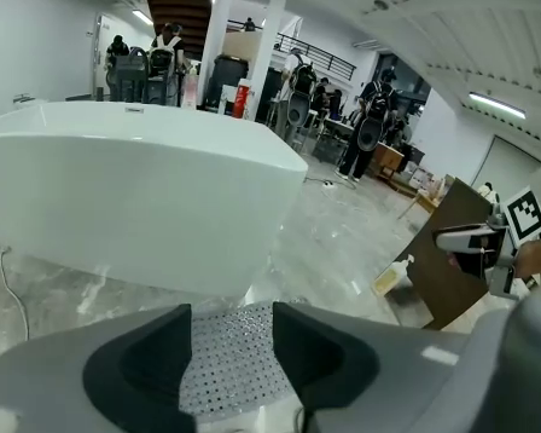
The real-world distance between point [391, 163] and point [312, 90] is approximately 9.5 ft.
Point [145, 294] lies at roughly 1.8 ft from the camera.
Point [102, 234] and point [312, 90] differ in depth, and the closer of them is point [102, 234].
